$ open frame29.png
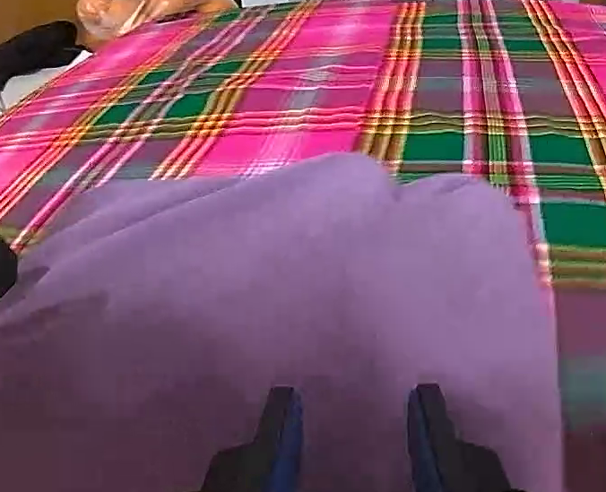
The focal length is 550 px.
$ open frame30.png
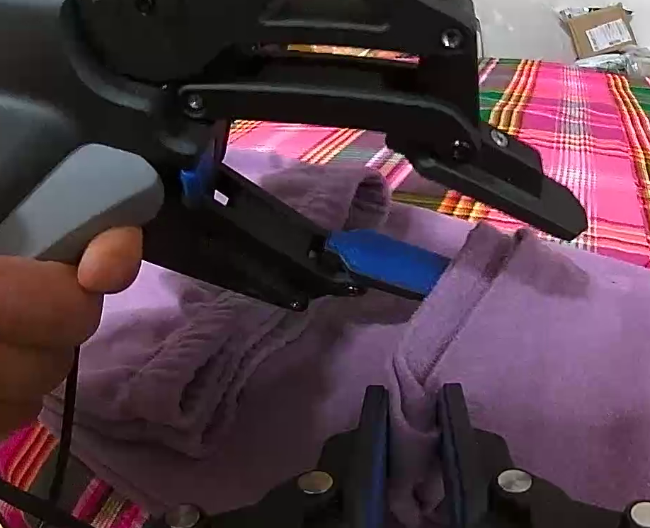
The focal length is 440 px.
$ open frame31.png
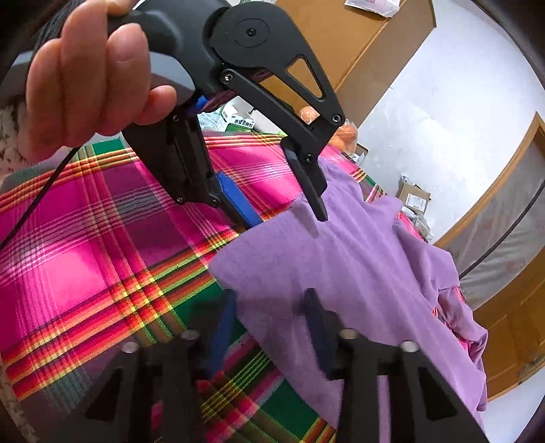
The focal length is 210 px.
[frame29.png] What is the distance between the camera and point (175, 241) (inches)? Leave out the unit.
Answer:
7.4
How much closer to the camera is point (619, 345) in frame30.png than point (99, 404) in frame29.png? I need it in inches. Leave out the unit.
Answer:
1.1
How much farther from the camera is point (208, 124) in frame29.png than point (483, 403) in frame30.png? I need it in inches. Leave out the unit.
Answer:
10.8
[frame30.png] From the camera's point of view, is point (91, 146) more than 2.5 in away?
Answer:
Yep.
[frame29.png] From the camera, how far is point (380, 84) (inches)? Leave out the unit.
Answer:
16.0
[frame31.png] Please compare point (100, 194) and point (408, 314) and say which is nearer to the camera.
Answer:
point (100, 194)
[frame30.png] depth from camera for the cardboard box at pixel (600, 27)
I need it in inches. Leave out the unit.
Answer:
37.4
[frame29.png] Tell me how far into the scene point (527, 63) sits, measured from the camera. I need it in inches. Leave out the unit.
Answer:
16.0
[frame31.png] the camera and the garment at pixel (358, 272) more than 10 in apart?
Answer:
Nope.
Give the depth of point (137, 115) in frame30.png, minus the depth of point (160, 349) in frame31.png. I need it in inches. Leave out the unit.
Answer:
0.8
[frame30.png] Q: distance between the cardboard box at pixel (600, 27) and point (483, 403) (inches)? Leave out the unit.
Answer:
52.7
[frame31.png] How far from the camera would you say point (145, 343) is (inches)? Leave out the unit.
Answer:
3.4
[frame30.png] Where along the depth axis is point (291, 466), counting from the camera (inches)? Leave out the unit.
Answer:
5.2
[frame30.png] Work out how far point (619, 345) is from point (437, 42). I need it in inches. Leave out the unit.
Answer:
4.5
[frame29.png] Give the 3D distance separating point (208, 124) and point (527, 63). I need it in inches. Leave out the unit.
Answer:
10.2
